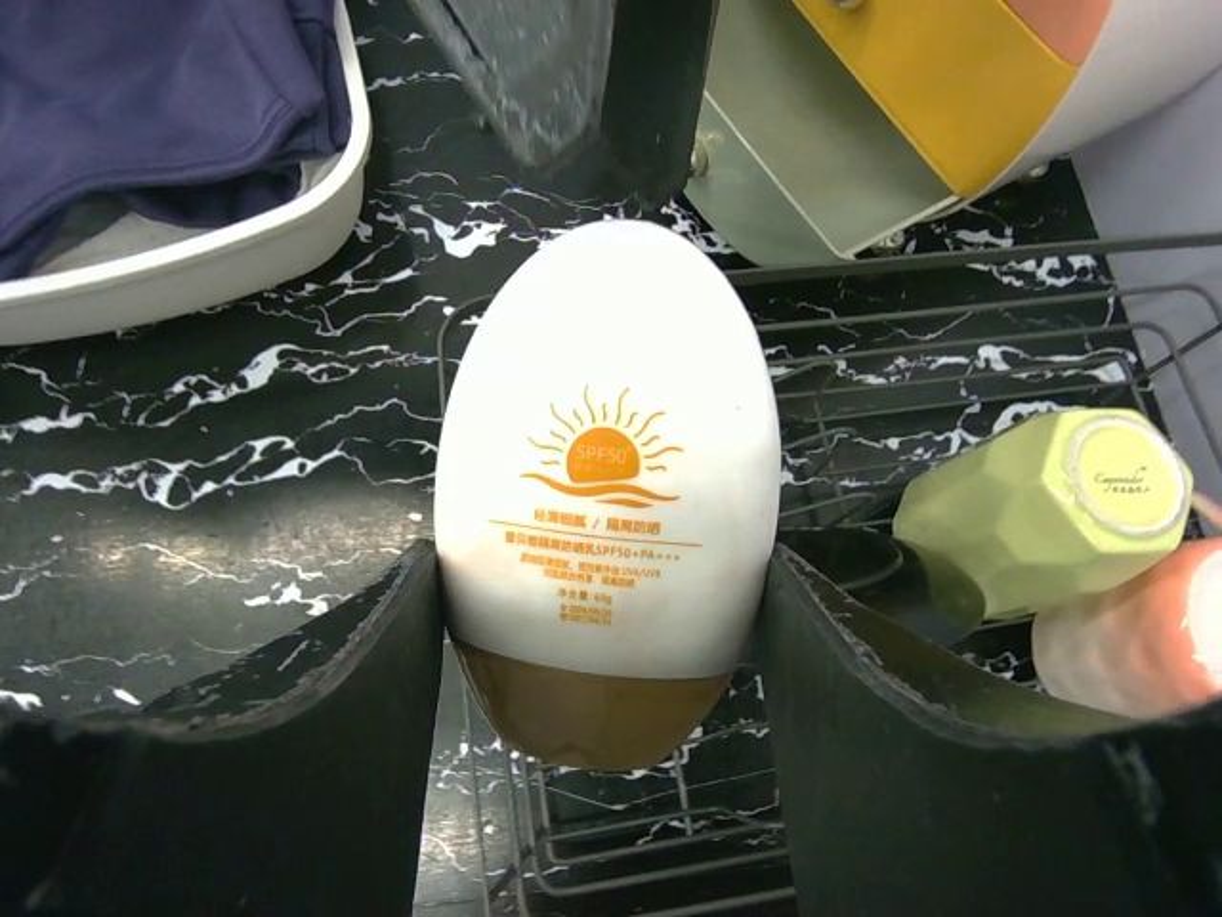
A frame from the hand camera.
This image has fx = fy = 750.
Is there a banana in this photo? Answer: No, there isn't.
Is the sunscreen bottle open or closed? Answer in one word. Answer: Closed
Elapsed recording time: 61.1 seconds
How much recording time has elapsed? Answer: The elapsed recording time is 61.1 seconds.
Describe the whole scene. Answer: A gripper holds a white egg-shaped sunscreen bottle with a brownish cap above a black marble-patterned surface. A dark wire rack lies beneath it, with a light green faceted object and an orange-pink object on the right. A white tub holding dark blue cloth is at the upper left, and a grey, yellow and white object is at the upper right.
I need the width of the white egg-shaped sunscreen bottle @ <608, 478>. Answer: 5.9 centimetres.
